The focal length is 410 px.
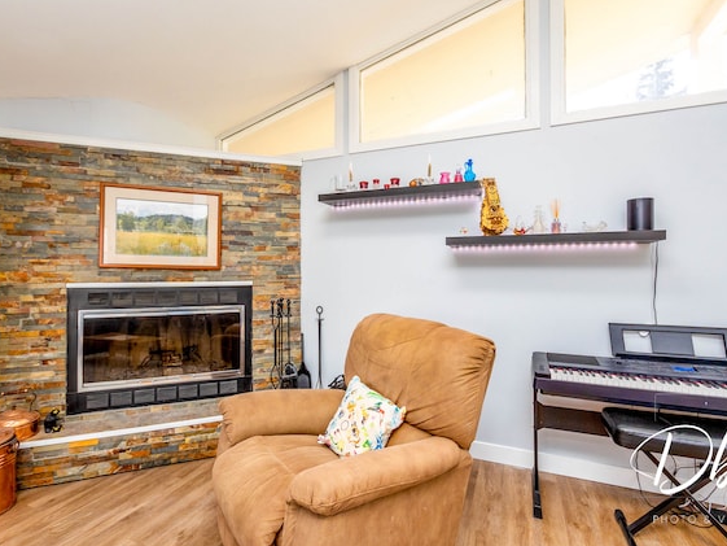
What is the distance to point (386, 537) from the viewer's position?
138 cm

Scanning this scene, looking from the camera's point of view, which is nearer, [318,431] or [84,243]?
[318,431]

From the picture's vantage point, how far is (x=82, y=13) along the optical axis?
2012mm

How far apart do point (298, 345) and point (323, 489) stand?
2181mm

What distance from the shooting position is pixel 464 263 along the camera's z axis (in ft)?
9.29

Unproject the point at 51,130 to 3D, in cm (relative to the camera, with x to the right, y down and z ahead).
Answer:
(-221, -101, 285)

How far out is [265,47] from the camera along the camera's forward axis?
106 inches

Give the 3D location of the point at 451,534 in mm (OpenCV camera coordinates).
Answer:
(343, 1020, 1586)

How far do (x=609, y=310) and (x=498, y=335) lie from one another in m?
0.67

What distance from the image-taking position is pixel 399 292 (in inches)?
120

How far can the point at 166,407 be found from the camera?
2835mm

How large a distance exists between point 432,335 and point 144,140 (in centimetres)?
288

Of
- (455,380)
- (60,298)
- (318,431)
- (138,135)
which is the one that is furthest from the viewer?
(138,135)

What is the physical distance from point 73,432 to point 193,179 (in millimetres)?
1820

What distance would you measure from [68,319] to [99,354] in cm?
30

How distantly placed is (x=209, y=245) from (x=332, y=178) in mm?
1084

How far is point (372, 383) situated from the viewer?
200cm

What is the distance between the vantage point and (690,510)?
211cm

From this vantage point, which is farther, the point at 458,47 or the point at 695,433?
the point at 458,47

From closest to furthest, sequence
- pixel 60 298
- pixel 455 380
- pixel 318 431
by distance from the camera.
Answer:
pixel 455 380 < pixel 318 431 < pixel 60 298

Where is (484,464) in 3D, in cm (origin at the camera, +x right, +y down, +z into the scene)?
(79, 126, 268)

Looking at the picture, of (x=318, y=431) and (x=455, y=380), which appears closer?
(x=455, y=380)

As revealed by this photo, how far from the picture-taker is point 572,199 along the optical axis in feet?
8.38
